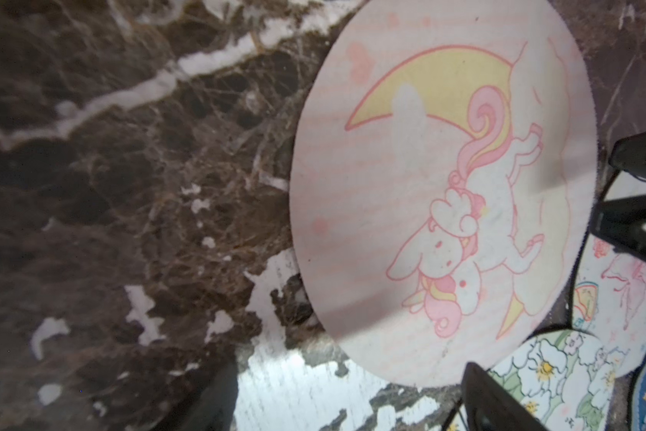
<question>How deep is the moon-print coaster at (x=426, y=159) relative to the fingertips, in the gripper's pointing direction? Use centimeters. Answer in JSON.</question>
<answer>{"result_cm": 5.1}</answer>
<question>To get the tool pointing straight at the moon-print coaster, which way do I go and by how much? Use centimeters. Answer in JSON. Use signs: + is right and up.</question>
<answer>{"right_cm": 3.4, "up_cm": 6.3}</answer>
